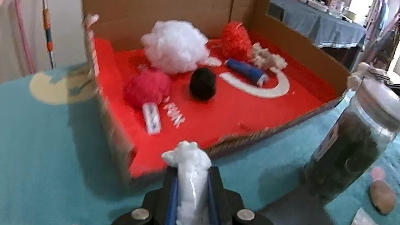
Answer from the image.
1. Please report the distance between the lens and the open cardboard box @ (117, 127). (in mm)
Somewhere near 155 mm.
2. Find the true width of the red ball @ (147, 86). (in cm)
That'd be about 4.3 cm.
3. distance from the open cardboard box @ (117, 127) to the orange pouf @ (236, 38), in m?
0.290 m
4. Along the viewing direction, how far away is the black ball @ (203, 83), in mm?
That's 271 mm.
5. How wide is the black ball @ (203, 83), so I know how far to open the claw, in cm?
Around 3.5 cm across.
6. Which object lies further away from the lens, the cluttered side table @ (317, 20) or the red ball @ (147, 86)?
the cluttered side table
